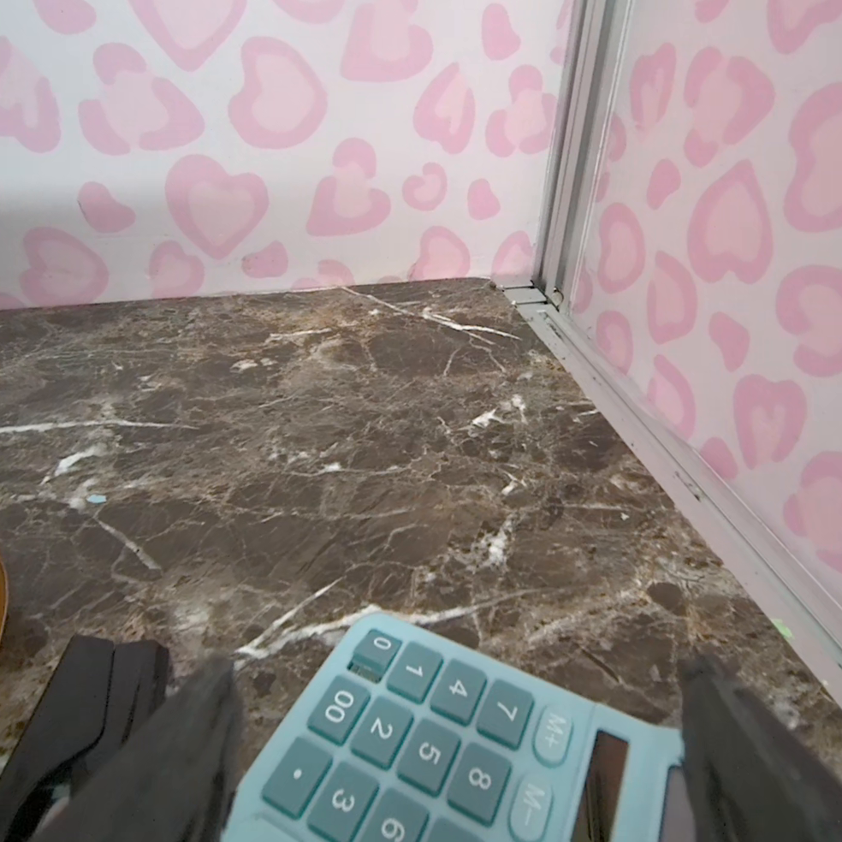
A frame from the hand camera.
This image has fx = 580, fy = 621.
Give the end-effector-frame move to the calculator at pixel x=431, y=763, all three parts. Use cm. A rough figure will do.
Left: 1 cm, down: 9 cm and forward: 4 cm
